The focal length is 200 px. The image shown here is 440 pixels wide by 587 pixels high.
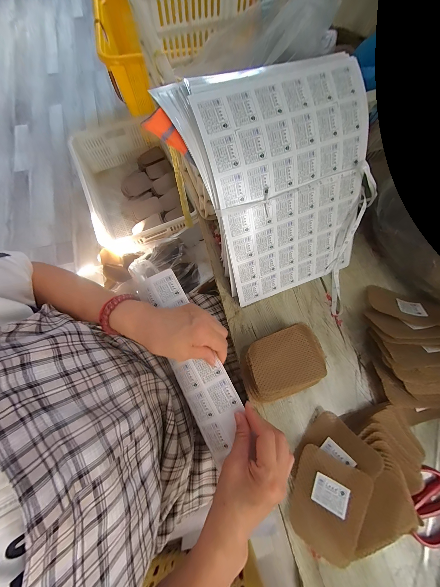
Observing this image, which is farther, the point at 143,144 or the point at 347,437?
the point at 143,144

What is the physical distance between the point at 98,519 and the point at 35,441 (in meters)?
0.082

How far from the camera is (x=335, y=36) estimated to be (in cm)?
36.9

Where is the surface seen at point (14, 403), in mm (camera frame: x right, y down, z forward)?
(-147, 79, 143)

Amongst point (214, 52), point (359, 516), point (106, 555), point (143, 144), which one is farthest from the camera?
point (143, 144)

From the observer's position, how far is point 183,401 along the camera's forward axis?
34.7 cm

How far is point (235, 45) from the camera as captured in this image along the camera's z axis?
47.1 cm

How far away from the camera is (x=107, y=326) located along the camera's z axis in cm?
25.2

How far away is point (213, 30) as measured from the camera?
0.471 m

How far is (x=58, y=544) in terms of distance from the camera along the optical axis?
0.438 feet

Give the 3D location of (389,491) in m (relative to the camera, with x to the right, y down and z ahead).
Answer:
(0.258, 0.301, 0.305)

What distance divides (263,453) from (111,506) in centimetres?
15.1

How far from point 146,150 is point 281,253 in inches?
49.27

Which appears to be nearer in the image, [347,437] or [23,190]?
[347,437]

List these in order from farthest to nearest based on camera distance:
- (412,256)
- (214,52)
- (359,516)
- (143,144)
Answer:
(143,144) > (214,52) > (412,256) > (359,516)

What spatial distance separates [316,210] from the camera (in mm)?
346

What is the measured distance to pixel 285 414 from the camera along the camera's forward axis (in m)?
0.357

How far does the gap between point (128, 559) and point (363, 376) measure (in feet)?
1.368

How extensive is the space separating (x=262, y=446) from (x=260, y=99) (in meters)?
0.436

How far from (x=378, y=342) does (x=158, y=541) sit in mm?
482

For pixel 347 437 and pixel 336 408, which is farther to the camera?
pixel 336 408

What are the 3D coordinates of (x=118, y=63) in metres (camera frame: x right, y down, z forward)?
(-0.473, -1.071, 0.935)

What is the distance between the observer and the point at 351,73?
0.951 feet
